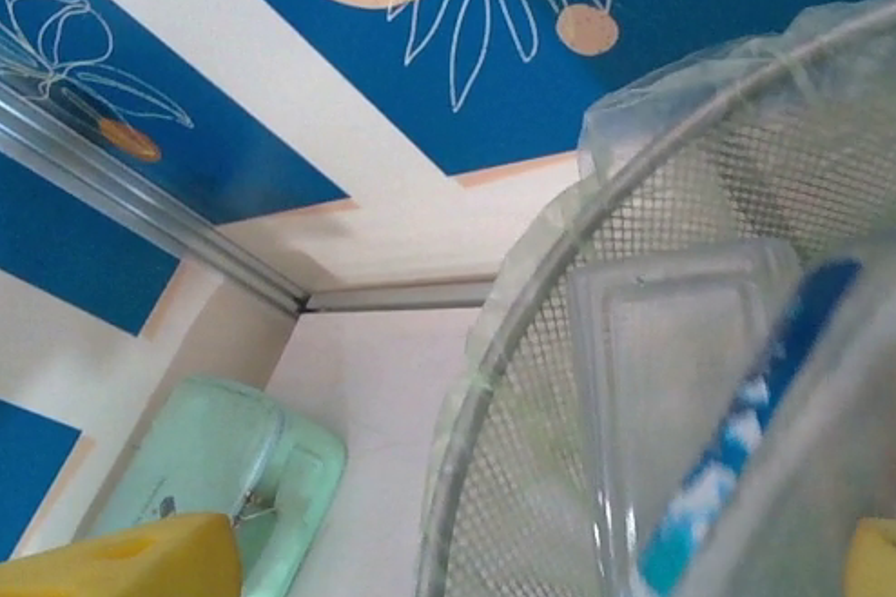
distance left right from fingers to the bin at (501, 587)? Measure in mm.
left: 10 mm
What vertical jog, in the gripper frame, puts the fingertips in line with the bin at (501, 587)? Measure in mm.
down: 80 mm
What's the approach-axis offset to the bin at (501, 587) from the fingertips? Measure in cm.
6.4 cm
